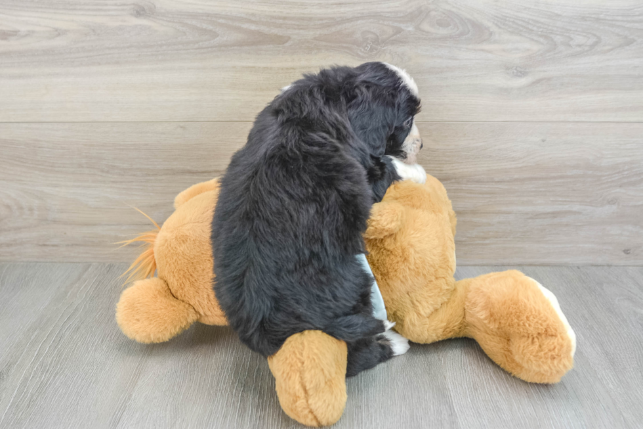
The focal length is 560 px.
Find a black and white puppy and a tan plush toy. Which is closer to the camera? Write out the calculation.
Black and white puppy: pixel (314, 209), depth: about 53.4 cm
Tan plush toy: pixel (398, 278), depth: about 62.0 cm
Depths: 53.4 < 62.0
Answer: black and white puppy
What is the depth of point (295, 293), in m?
0.545
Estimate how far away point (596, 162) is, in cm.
79.3
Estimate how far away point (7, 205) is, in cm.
87.5
